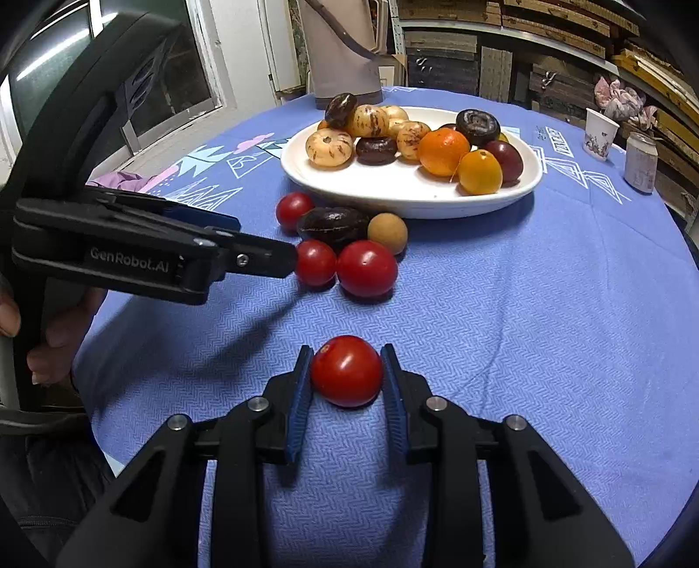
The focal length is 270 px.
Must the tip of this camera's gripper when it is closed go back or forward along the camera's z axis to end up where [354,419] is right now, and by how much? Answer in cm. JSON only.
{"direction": "back", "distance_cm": 2.1}

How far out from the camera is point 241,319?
15.3 centimetres

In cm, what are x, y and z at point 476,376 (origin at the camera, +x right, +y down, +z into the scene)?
(6.2, 4.3, 11.2)

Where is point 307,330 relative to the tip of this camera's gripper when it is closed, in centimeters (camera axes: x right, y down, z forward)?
(-2.2, -1.3, 1.4)

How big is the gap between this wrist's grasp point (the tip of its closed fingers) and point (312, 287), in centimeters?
5.4

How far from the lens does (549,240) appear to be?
0.530 feet

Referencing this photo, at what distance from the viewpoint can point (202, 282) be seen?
7.6 centimetres

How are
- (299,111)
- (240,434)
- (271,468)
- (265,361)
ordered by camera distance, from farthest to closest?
(299,111)
(265,361)
(271,468)
(240,434)

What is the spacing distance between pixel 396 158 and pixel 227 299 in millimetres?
210

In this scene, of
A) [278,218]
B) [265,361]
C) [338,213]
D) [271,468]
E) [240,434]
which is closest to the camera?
[240,434]

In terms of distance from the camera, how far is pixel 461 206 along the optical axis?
0.485 ft

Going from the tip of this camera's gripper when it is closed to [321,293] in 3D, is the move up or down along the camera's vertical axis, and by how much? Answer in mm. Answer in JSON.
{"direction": "up", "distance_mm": 33}

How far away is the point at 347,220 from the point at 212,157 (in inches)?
14.66

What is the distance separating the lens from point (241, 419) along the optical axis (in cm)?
7.0

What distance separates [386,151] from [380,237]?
12.9 centimetres

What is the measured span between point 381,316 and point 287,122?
1.579 feet

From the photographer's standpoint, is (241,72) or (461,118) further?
(241,72)

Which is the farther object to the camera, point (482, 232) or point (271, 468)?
point (482, 232)

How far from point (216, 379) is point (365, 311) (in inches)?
3.60

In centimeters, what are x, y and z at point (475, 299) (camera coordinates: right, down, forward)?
(7.4, 0.7, 14.1)

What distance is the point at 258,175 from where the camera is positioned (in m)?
0.290

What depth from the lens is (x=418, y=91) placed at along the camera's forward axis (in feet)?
1.690

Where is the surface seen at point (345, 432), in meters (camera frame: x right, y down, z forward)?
(0.000, 0.063, 0.105)

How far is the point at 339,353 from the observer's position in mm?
107

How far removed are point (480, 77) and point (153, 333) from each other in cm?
155.8

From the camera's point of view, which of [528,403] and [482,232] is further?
[482,232]

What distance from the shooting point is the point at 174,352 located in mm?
141
